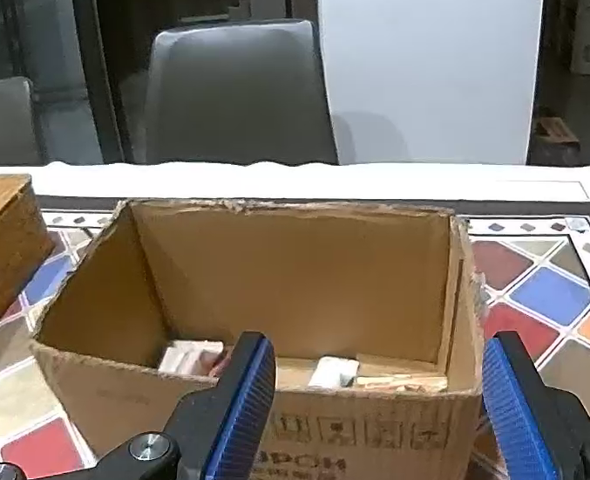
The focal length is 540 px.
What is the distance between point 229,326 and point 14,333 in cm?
24.5

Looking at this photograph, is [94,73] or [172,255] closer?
[172,255]

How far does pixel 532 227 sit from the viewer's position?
56.0cm

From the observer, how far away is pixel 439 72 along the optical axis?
4.460ft

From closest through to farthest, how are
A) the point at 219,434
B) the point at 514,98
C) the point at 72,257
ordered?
the point at 219,434 → the point at 72,257 → the point at 514,98

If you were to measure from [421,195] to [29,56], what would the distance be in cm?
163.0

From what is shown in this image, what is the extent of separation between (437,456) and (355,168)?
0.509 m

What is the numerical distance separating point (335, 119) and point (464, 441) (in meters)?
1.327

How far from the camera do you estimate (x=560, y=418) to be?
8.6cm

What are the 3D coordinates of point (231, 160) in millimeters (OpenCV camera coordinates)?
(-134, -164, 1111)

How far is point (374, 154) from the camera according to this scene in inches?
60.37

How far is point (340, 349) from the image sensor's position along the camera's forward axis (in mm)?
415

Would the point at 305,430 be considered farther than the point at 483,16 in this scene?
No

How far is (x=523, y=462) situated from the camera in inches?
3.33

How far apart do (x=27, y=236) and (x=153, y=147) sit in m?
0.598

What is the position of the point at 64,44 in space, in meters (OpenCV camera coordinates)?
(-0.808, -0.638, 1.637)

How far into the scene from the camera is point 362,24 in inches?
51.94

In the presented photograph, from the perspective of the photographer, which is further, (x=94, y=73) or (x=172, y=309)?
(x=94, y=73)

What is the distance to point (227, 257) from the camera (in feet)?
1.246

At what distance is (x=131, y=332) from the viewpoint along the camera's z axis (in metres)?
0.378

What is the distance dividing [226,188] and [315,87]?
0.463 m

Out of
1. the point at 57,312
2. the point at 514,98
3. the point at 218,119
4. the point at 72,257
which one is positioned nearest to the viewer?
the point at 57,312

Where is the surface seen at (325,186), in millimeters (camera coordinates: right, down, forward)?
(38, -67, 675)
